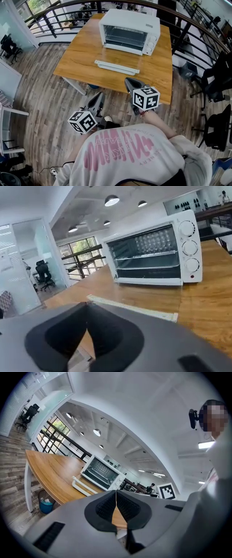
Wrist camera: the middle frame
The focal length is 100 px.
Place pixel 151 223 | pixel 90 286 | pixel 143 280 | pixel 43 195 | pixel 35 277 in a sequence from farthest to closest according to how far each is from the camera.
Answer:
1. pixel 35 277
2. pixel 43 195
3. pixel 90 286
4. pixel 143 280
5. pixel 151 223

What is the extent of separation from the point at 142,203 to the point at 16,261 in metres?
6.191

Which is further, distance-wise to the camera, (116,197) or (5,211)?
(116,197)

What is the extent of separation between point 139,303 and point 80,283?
0.506m

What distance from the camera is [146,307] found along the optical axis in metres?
0.370

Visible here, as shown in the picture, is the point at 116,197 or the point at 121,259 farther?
the point at 116,197

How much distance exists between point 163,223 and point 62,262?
2.831 metres

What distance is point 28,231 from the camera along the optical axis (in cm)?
192.2

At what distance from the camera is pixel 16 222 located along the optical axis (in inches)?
52.67

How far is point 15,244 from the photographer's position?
144.7cm

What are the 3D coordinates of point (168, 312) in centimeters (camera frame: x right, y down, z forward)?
(17.2, 10.9, 31.7)

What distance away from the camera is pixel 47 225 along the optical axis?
79.34 inches

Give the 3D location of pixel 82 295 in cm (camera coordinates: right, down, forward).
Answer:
(-19.2, 10.5, 56.4)

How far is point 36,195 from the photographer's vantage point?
4.975 ft

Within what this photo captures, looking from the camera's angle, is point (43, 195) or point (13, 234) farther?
point (43, 195)

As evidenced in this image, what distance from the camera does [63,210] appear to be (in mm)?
1740

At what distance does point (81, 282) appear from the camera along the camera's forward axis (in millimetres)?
758

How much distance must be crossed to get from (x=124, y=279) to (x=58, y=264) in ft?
8.437

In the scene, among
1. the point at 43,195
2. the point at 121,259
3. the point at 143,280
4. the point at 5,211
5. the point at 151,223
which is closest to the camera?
the point at 151,223

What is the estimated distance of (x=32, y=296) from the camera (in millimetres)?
1982

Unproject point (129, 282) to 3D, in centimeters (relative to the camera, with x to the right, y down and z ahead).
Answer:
(7.1, 2.1, 54.0)

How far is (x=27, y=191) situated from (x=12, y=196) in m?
0.488

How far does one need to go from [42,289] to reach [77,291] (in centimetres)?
378.7
